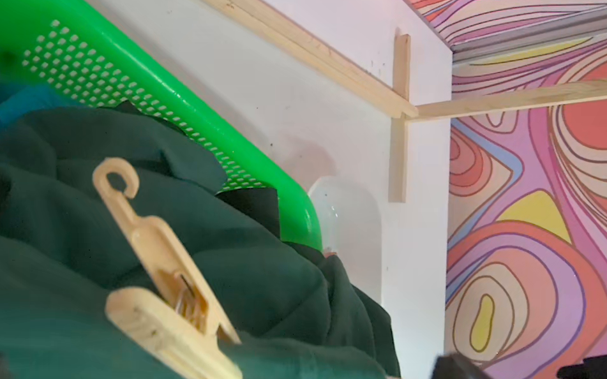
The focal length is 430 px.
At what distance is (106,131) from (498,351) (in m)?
0.814

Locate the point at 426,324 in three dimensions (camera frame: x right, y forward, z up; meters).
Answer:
(0.195, 0.818, -0.208)

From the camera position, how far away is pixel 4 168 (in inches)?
7.65

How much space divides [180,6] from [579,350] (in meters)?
0.781

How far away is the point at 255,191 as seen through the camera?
0.381 m

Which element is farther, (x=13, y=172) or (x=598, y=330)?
(x=598, y=330)

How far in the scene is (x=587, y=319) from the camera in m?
0.806

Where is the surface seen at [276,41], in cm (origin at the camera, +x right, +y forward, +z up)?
(-3.6, 51.1, 17.0)

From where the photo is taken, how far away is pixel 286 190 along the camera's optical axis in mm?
402

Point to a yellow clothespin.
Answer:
(165, 295)

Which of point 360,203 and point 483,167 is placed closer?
point 360,203

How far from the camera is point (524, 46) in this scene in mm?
948

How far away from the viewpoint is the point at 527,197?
895 mm

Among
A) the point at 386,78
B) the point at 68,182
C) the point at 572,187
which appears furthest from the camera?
the point at 572,187

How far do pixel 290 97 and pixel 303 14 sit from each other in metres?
0.118

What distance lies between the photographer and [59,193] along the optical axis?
0.202 m

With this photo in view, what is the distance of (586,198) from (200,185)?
2.491 feet

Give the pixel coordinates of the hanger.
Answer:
[187, 348]

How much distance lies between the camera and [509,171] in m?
0.921
